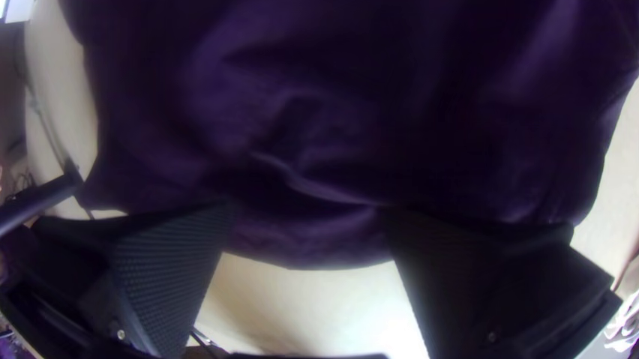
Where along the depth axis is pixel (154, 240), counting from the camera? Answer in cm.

6 cm.

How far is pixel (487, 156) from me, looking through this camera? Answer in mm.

87 mm.

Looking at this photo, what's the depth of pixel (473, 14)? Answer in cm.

7 cm.

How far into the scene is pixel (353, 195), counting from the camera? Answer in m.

0.11 m.

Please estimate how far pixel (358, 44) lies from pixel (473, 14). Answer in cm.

5 cm.

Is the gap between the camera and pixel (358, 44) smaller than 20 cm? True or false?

True.

